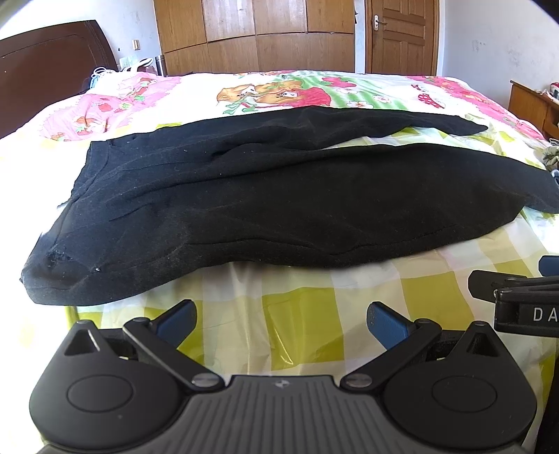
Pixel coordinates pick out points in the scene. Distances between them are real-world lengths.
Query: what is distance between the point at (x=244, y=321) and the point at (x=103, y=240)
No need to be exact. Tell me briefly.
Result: approx 6 inches
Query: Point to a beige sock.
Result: I can't tell, because I don't see any beige sock.
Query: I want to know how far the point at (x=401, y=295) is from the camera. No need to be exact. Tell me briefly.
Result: Somewhere near 7 inches.
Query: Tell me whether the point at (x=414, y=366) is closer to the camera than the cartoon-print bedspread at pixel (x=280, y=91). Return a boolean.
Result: true
